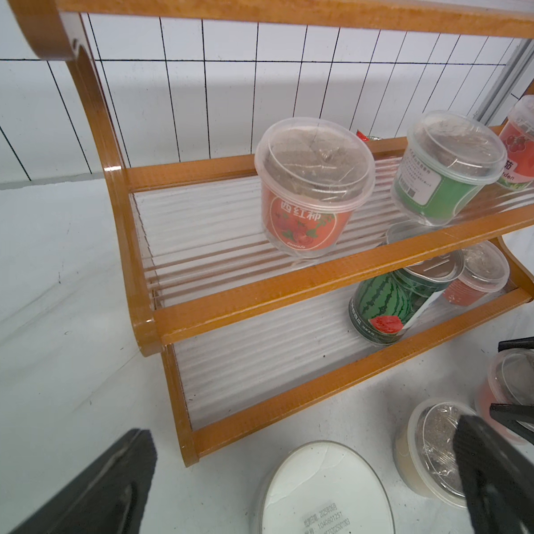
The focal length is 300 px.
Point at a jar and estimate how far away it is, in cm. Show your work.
Pixel: (322, 490)
Edges: (264, 487), (383, 487)
Size in the image = 383 - 264 = 119 px
Physical size ~ 7.7 cm
Distance = focal length * physical size / size in the image = 300 * 7.7 / 119 = 19.4 cm
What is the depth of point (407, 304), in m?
0.282
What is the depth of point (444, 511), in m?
0.279
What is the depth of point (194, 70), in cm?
40.7
